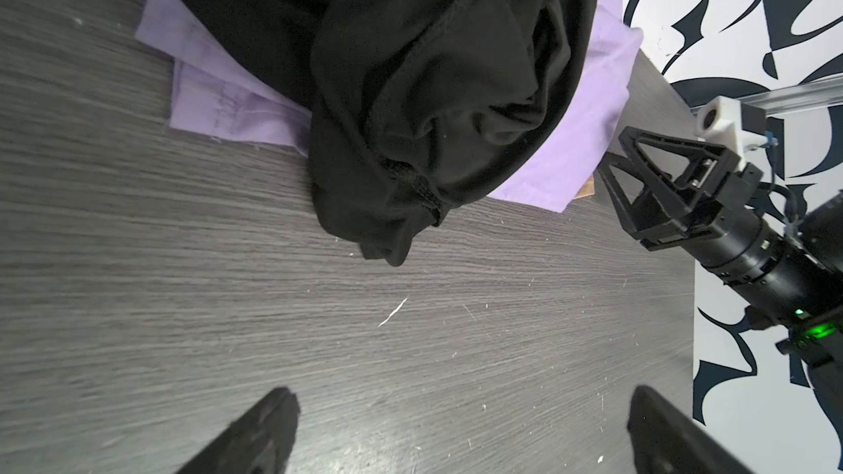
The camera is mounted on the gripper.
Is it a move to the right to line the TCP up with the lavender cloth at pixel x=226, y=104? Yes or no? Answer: no
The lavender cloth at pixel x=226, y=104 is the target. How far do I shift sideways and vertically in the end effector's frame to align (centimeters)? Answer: It's 9.5 centimeters left and 6.2 centimeters up.
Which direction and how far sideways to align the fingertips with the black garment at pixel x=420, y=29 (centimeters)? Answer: Estimate: 1.1 centimeters left.
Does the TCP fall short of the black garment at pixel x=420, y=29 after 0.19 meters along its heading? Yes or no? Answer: no
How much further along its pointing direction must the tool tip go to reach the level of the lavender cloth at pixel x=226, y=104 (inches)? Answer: Around 3.5 inches forward.
